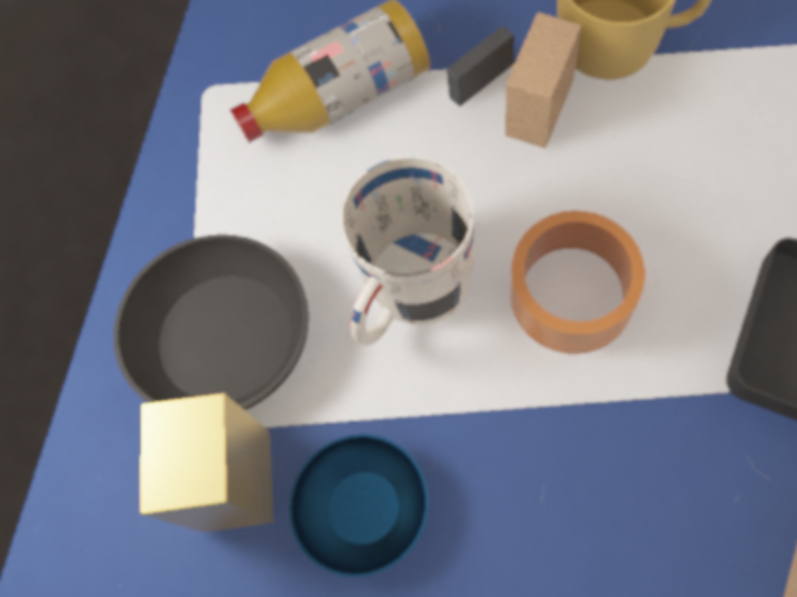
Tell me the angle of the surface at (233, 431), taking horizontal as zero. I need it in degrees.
89°
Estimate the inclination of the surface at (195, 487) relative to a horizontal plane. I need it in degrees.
0°
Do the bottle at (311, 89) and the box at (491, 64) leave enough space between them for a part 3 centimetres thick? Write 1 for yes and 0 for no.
0
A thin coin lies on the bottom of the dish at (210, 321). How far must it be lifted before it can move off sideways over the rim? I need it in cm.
3 centimetres
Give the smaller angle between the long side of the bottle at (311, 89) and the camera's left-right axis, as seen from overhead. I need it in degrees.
31°
